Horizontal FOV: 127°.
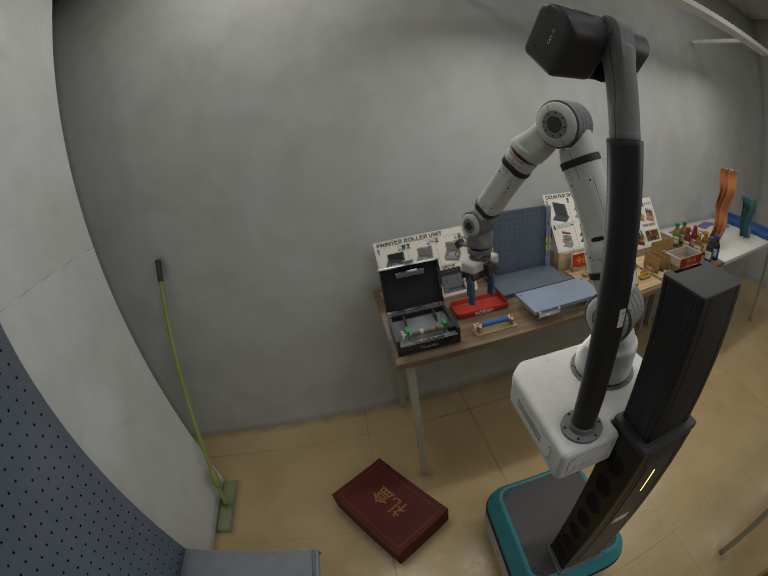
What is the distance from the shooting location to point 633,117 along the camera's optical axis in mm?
307

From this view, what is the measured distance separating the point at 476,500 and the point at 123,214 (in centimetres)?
214.6

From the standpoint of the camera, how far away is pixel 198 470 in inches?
54.49

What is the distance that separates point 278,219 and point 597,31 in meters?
1.401

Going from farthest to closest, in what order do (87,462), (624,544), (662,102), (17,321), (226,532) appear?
(662,102) > (226,532) > (624,544) > (17,321) > (87,462)

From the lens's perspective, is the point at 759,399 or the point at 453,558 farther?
the point at 759,399

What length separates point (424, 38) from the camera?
4.032 feet

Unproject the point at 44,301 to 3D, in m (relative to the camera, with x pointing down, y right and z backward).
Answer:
(0.042, -1.054, -0.702)

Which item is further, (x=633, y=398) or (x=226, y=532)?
(x=226, y=532)

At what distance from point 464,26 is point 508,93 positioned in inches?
15.02

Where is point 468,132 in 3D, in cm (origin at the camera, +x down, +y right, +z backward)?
(-71.2, 38.7, -144.0)

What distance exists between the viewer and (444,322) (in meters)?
1.181

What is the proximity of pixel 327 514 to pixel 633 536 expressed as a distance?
4.658 feet

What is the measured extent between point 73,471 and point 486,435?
177.8 cm

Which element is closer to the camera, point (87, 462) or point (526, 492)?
point (87, 462)

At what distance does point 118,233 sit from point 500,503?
207.0 cm

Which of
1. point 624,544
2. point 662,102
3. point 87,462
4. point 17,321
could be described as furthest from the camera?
point 662,102

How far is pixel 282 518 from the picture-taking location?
1.376 meters

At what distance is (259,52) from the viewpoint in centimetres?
114.9

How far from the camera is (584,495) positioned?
2.169 ft

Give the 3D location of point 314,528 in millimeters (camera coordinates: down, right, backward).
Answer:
(1123, -325, -1320)

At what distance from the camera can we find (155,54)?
1.041 metres

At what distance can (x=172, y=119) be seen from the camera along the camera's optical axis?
46.86 inches
